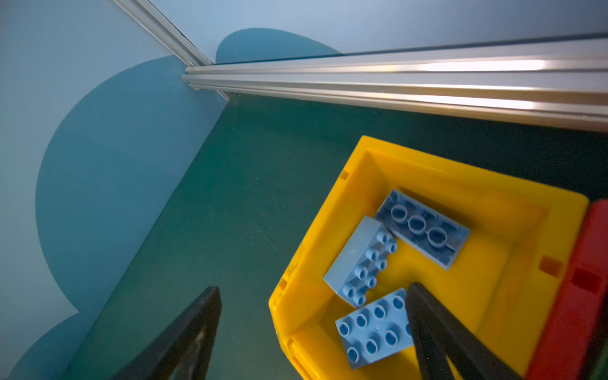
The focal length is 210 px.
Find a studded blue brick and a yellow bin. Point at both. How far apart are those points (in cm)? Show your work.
Studded blue brick: pixel (362, 260), depth: about 16.9 cm
Yellow bin: pixel (522, 217), depth: about 12.4 cm
Gap across the image: about 9.1 cm
Depth gap = 16.9 - 12.4 = 4.5 cm
Distance = sqrt(gap across the image^2 + depth gap^2) = sqrt(9.1^2 + 4.5^2) = 10.2 cm
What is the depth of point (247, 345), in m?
0.236
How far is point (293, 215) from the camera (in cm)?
27.4
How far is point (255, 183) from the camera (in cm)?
33.6
